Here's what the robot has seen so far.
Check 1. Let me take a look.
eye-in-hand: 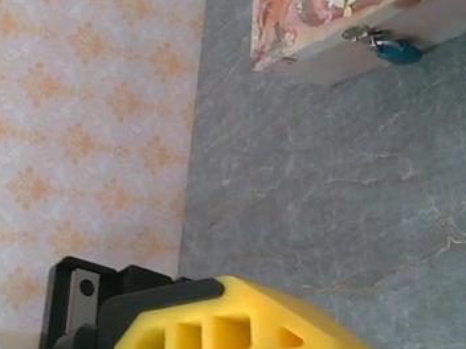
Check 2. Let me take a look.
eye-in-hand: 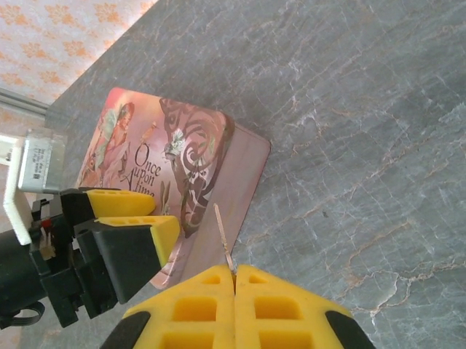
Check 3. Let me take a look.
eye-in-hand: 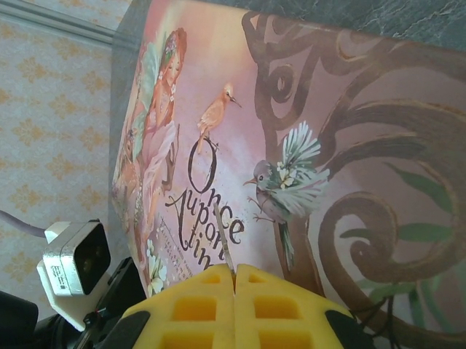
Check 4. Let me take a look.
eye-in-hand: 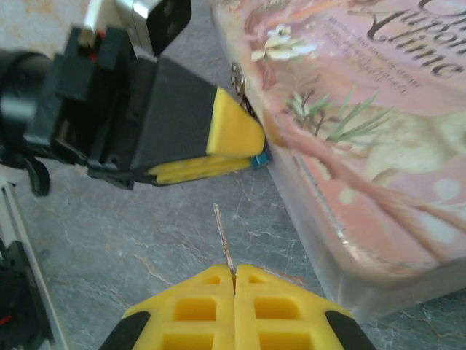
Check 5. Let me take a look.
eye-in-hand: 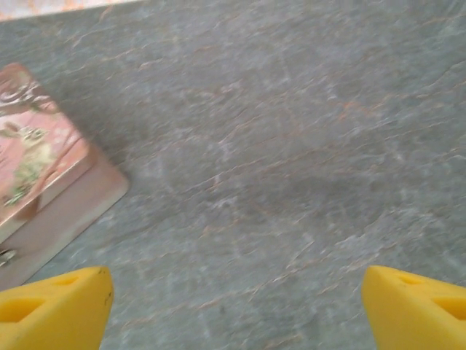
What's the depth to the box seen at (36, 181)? 9.5in
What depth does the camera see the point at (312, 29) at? 15.5in
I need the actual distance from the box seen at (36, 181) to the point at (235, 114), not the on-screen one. 8.5in
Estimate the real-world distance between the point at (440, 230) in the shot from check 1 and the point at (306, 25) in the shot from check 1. 7.5in
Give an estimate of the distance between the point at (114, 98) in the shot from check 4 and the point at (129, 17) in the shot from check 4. 2.3in
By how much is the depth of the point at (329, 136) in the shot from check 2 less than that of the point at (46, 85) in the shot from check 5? 5.3in
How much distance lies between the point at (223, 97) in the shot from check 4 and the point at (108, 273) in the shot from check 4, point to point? 10.3in
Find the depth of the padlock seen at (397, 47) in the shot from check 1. 16.1in
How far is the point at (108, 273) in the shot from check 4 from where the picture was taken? 12.3in
